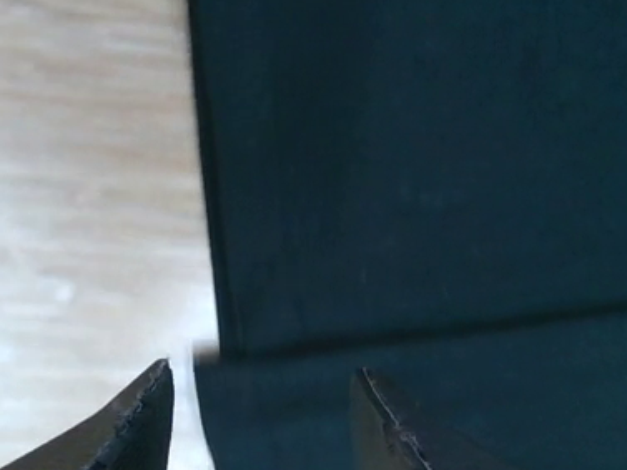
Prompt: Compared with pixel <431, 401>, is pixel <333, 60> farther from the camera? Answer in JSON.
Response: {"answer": false}

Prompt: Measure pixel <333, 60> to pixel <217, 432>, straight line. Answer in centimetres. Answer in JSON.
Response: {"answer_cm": 13.3}

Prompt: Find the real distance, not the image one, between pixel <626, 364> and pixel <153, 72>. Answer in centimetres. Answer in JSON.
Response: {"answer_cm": 19.7}

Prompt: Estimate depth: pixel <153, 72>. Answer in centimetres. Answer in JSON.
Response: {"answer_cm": 19.5}

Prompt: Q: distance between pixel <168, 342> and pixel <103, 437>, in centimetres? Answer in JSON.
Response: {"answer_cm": 12.5}

